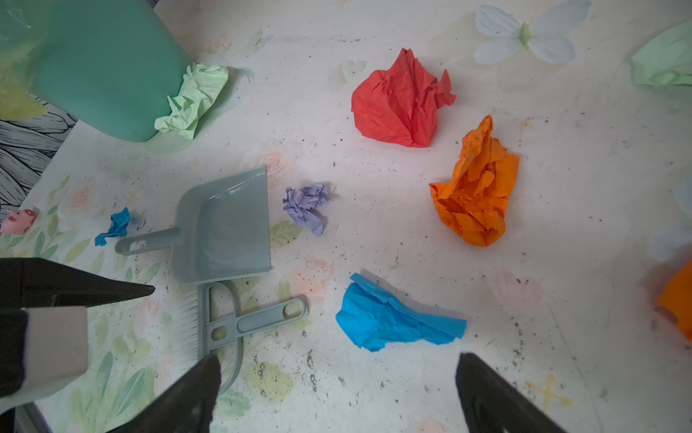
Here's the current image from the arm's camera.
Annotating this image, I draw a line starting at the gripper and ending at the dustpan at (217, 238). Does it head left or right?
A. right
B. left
B. left

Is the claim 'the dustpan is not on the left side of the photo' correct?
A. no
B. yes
A. no

